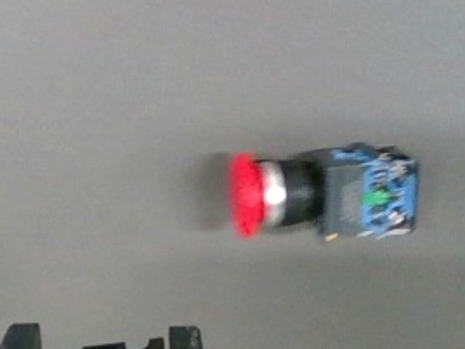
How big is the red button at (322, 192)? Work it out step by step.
Real span ~ 8.3 cm
Opposite edges: (228, 199), (418, 186)
Apparent span = sqrt((418 - 228)**2 + (199 - 186)**2) = 190 px
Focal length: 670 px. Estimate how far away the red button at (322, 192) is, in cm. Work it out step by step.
Depth = focal length * real span / apparent span = 670 * 8.3 / 190 = 29.3 cm
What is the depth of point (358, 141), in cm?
31.4
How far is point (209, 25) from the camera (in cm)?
30.4
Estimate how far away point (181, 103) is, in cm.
31.3
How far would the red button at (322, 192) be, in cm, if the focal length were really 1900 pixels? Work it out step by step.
Depth = focal length * real span / apparent span = 1900 * 8.3 / 190 = 83.0 cm
